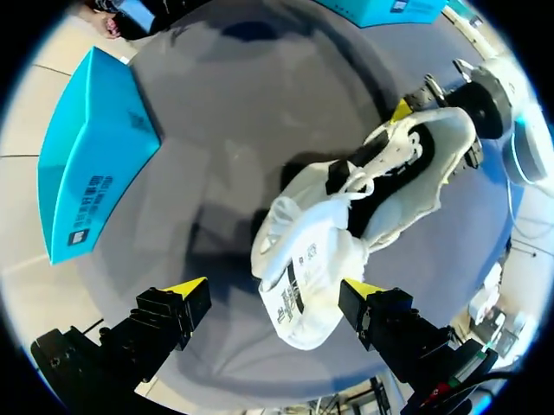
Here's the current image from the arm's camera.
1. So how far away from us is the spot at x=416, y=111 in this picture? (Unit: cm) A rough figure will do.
14 centimetres
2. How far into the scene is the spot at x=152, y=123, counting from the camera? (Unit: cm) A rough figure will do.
23 centimetres
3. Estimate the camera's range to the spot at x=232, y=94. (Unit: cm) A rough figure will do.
21 centimetres
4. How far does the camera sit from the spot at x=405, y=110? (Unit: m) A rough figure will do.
0.15 metres
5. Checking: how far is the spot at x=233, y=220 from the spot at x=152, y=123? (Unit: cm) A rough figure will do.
22 centimetres
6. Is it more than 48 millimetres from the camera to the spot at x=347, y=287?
yes
